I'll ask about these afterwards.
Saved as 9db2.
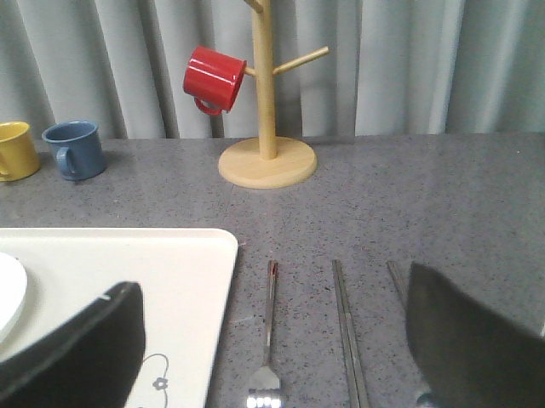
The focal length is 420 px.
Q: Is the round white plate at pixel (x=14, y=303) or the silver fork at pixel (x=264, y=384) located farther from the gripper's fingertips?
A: The round white plate.
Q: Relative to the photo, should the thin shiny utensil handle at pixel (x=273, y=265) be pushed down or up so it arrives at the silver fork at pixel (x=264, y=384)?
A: Down.
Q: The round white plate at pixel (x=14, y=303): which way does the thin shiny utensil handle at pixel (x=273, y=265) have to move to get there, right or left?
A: Left.
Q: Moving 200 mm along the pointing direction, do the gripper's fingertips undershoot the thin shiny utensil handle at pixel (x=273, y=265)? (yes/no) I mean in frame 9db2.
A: Yes.
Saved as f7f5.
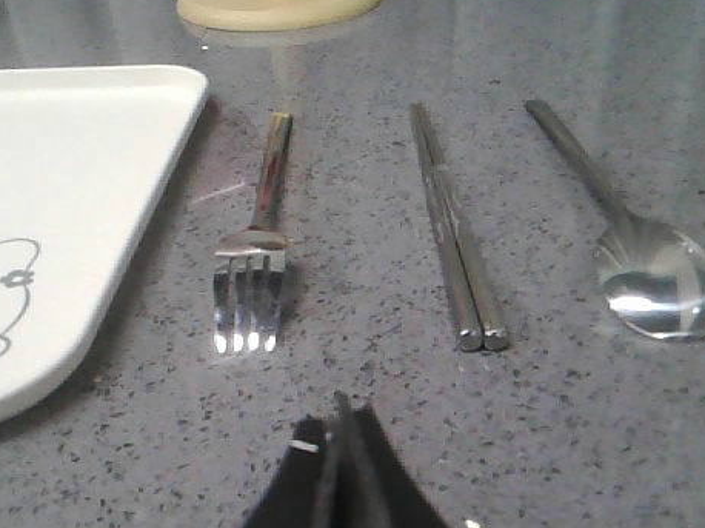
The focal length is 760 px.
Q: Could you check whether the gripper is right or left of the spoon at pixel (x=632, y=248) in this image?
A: Left.
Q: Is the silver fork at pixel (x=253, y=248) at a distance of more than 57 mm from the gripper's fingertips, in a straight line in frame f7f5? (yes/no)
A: Yes.
